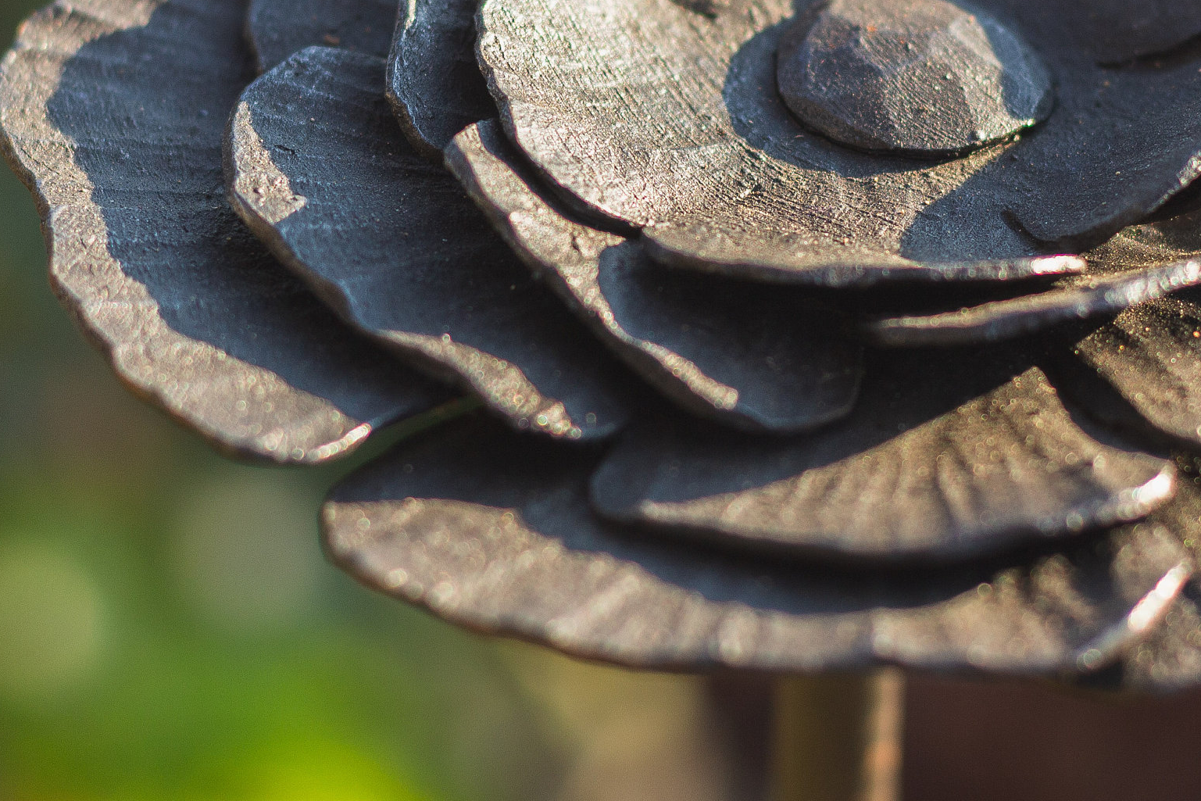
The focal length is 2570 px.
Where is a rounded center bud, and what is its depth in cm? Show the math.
Location: (909, 73)
Edges: (776, 55), (1050, 92)
Size in pixels = √((1050 − 776)² + (92 − 55)²) = 276 px
Actual size ≈ 1.8 cm
Distance = focal length × actual size / size in pixels = 2570 × 1.8 / 276 = 16.8 cm
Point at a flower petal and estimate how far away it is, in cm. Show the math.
Location: (708, 600)
Edges: (321, 523), (1144, 628)
Size in pixels = √((1144 − 321)² + (628 − 523)²) = 830 px
Actual size ≈ 4.6 cm
Distance = focal length × actual size / size in pixels = 2570 × 4.6 / 830 = 14.2 cm
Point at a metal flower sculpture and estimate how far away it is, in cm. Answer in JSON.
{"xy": [877, 148], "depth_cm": 17.0}
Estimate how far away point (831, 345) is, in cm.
15.7
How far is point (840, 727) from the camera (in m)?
0.185
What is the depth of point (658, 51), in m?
0.176
